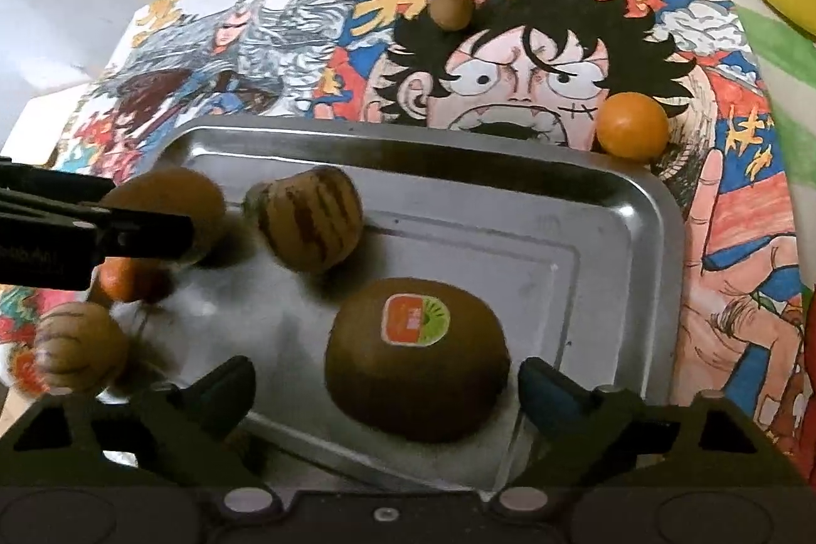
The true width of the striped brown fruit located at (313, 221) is four centimetres.
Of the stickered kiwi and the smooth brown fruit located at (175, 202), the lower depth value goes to the stickered kiwi.
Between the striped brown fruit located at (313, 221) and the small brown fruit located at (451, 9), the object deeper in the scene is the small brown fruit.
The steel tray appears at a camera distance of eighteen centimetres.
